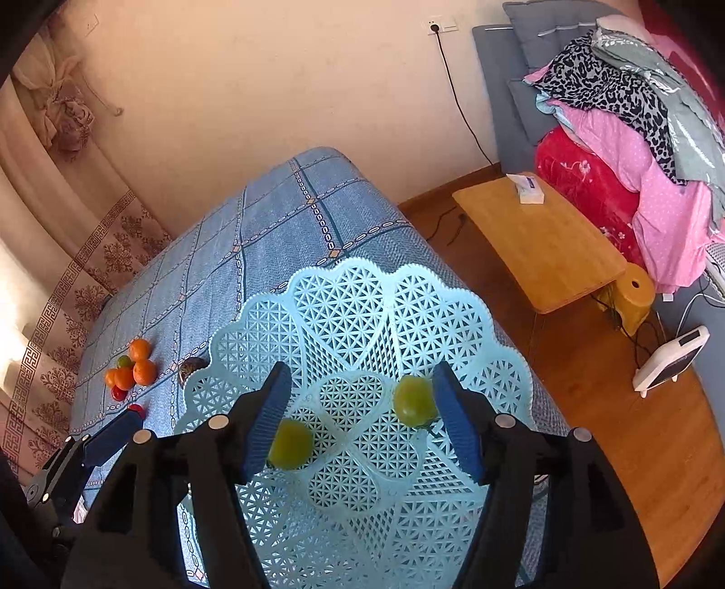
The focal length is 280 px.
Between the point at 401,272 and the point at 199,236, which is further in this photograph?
the point at 199,236

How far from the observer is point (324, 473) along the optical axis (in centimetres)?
15.5

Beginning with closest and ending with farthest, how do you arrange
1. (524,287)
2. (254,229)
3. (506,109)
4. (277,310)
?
(277,310) → (254,229) → (524,287) → (506,109)

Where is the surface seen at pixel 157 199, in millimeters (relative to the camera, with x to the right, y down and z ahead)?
(-928, -449, 973)

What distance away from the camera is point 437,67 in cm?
89.0

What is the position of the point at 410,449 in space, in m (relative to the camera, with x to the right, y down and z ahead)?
(0.031, 0.093, 0.151)

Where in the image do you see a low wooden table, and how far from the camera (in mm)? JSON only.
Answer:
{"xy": [539, 245], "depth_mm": 698}

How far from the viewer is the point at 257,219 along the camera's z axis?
0.394m

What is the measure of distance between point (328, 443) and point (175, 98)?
1.260 m

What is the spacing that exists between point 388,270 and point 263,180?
40.8 centimetres

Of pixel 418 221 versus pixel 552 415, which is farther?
pixel 418 221

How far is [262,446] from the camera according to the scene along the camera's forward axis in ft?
0.262

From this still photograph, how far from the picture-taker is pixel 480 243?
3.598ft

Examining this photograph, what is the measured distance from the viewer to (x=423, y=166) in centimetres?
126.0

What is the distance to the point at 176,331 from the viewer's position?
0.329 m

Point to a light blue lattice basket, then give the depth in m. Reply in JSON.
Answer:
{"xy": [345, 299], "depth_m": 0.197}

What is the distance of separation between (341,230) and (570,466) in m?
0.293

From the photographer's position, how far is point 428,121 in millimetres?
1088

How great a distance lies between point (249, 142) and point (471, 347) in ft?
3.862
